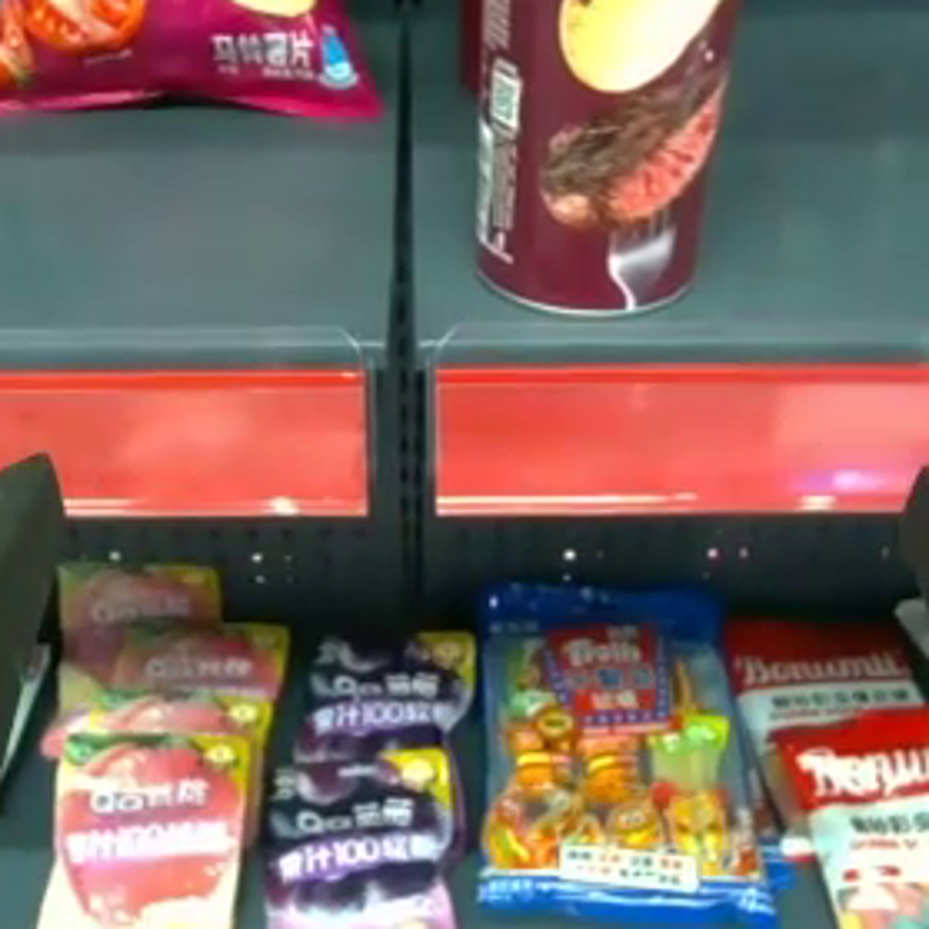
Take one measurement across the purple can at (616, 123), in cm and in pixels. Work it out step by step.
Real size ≈ 6.1 cm
Opposite edges: (481, 123), (720, 123)
Size in the image = 720 - 481 = 239 px
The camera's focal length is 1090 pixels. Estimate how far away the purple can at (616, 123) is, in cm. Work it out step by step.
Distance from the camera = focal length * real size / size in the image = 1090 * 6.1 / 239 = 27.8 cm
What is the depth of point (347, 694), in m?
0.678
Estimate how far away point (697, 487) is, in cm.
29.0
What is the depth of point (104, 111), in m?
0.417
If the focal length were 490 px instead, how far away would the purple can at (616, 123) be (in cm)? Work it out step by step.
Distance from the camera = focal length * real size / size in the image = 490 * 6.1 / 239 = 12.5 cm
